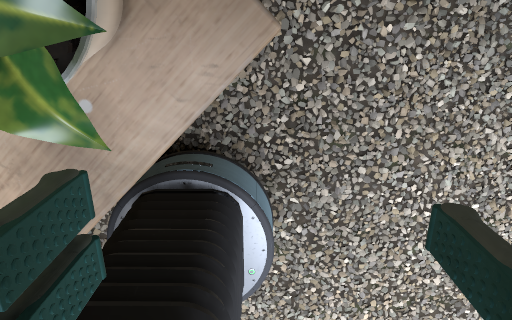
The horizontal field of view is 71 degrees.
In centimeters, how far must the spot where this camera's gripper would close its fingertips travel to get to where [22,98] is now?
10.7

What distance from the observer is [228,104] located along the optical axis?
45.75 inches

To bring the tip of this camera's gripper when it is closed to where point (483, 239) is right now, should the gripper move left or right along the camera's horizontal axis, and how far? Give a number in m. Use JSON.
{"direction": "right", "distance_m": 0.064}

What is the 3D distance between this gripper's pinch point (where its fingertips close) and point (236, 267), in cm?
72.4

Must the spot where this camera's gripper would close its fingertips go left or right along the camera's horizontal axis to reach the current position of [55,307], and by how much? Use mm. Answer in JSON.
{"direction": "left", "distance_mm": 61}

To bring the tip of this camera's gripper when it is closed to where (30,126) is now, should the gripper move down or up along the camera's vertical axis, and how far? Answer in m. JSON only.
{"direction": "up", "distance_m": 0.037}

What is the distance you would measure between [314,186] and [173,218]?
22.29 inches

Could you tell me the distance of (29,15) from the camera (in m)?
0.10

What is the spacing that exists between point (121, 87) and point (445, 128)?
1167 millimetres

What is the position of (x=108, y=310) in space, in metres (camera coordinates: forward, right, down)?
(0.571, -0.237, 0.241)

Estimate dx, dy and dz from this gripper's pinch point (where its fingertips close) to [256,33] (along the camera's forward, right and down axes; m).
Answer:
(0.116, -0.002, -0.111)

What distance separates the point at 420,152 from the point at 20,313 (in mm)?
1282

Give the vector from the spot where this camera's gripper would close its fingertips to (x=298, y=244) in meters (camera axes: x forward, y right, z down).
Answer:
(1.206, 0.157, 0.293)

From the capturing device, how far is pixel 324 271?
4.540ft

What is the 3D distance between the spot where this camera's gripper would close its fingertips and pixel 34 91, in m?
0.10

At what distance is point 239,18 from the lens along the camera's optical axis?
243 millimetres

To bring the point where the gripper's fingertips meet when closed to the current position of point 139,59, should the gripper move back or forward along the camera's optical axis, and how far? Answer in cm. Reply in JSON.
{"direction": "forward", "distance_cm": 12.3}

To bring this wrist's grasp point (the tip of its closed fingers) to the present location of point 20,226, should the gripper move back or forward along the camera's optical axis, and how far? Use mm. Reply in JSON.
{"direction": "back", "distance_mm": 40}

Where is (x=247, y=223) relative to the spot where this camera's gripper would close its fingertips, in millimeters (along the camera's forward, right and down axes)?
(897, -27, 159)

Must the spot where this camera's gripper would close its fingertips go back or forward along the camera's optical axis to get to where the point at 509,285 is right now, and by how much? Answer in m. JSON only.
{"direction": "back", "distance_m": 0.042}
